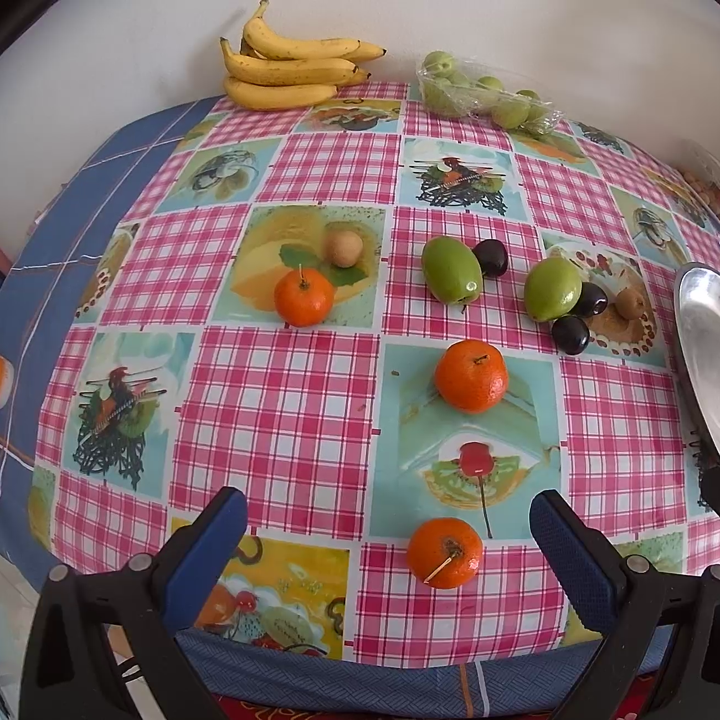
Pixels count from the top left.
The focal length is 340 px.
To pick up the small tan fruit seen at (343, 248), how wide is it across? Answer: 2.3 centimeters or so.
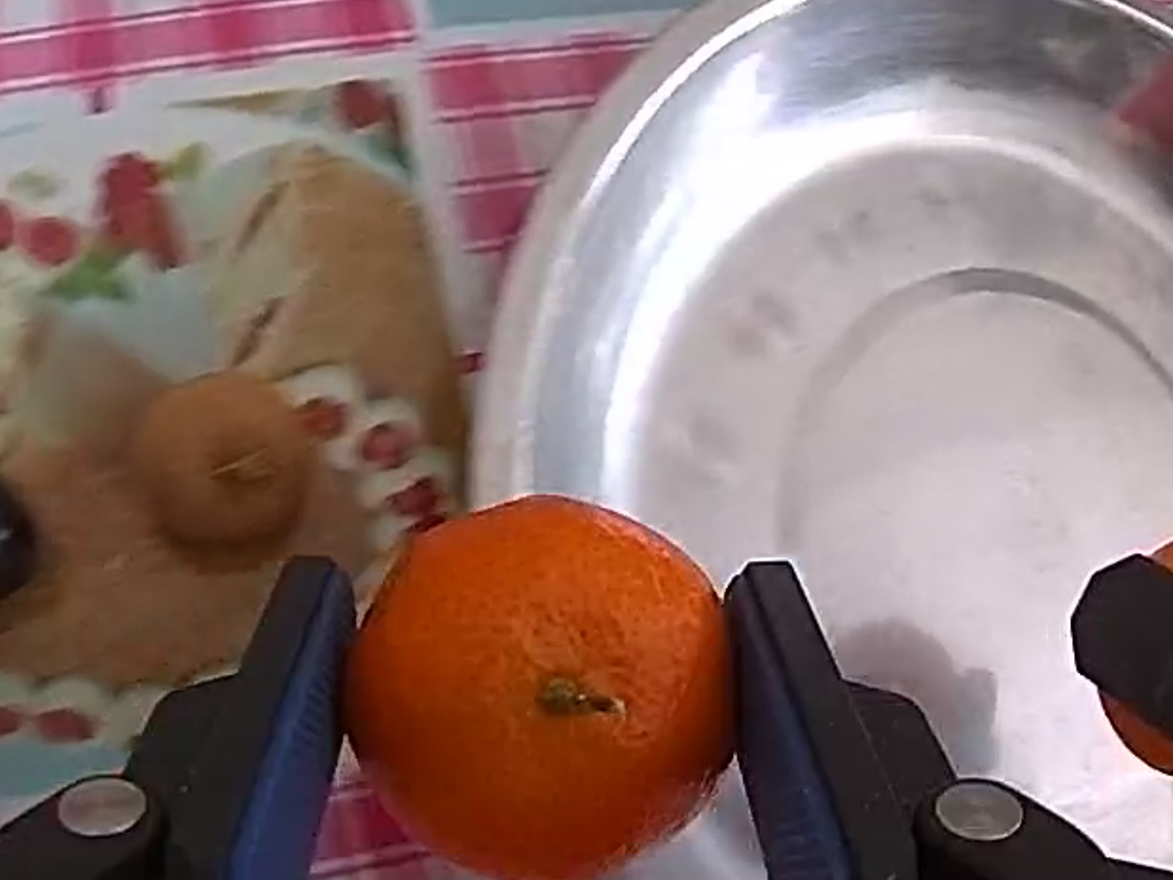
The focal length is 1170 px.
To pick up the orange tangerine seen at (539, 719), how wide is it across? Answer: 3.7 centimeters or so.
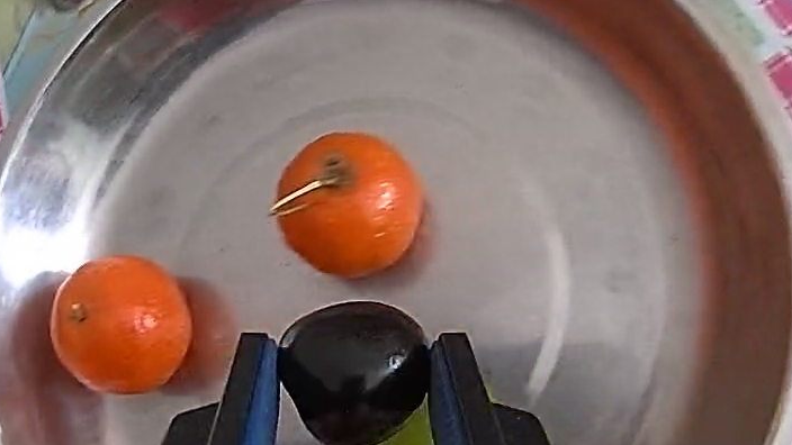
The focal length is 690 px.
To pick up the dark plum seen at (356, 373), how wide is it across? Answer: 2.7 centimeters or so.
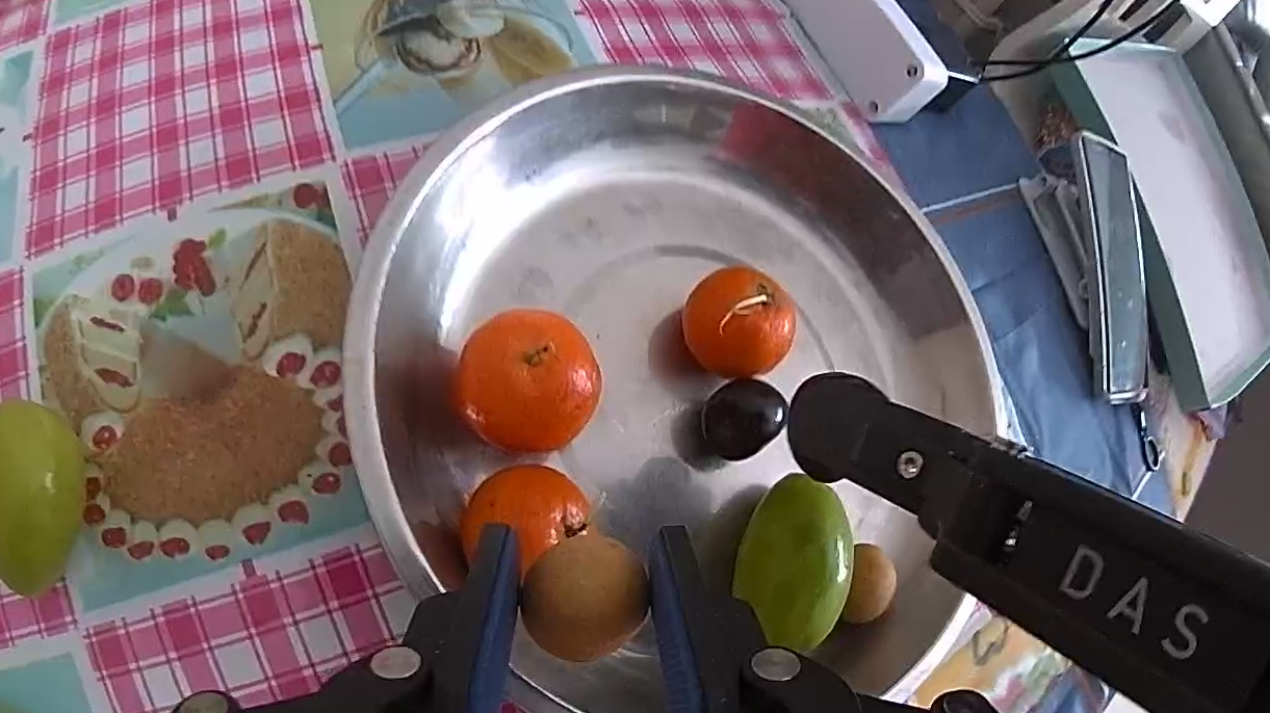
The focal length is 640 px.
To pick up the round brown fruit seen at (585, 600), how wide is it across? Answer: 2.5 centimeters or so.
